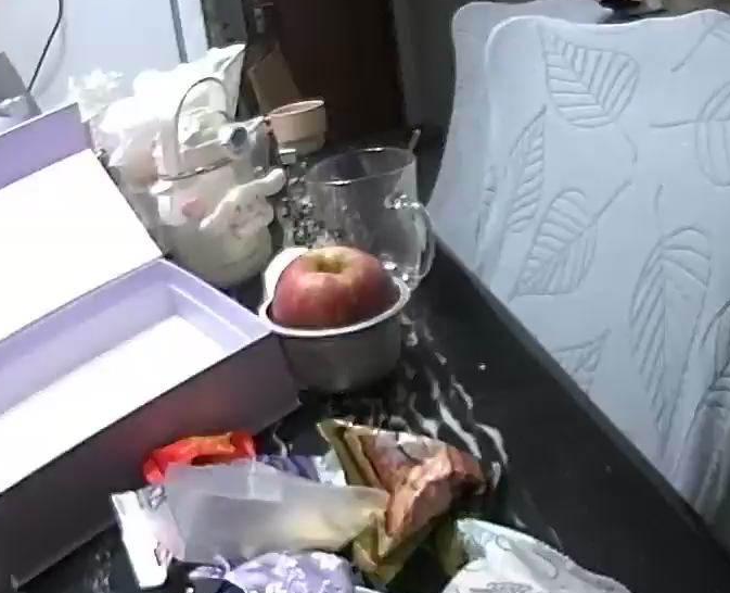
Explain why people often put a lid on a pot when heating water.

A lid traps heat and steam, so the water boils sooner and uses less energy.

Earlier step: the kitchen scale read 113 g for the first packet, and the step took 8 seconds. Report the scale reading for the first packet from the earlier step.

The scale read 113 g for the first packet.

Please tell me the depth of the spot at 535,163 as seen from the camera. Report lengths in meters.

0.636 m

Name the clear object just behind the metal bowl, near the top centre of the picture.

A glass mug with a handle

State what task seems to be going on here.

Possibly tidying or sorting items on a table

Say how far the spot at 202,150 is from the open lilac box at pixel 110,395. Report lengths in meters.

0.219 m

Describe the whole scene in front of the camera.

A dark, glossy table with pale streaks holds an open lilac box, a metal bowl of fruit, a clear glass mug and a pile of small packets. Behind them are a pale decorated container and some white plastic bags. A chair with a pale blue, leaf-patterned cover stands on the right.

